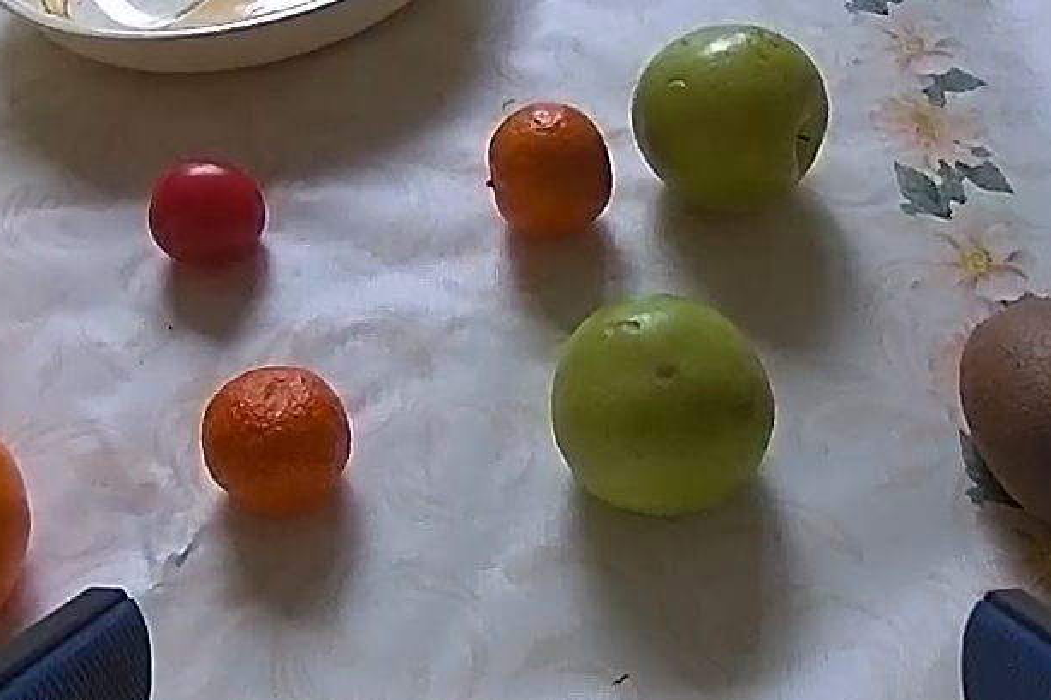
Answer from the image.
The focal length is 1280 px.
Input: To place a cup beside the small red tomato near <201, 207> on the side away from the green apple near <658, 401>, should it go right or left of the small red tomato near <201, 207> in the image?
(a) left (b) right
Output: a
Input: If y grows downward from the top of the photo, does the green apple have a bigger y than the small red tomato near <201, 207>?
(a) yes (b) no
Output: a
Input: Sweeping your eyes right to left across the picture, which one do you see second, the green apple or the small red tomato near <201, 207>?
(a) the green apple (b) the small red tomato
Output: b
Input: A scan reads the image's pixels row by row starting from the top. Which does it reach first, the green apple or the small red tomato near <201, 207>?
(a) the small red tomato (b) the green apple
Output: a
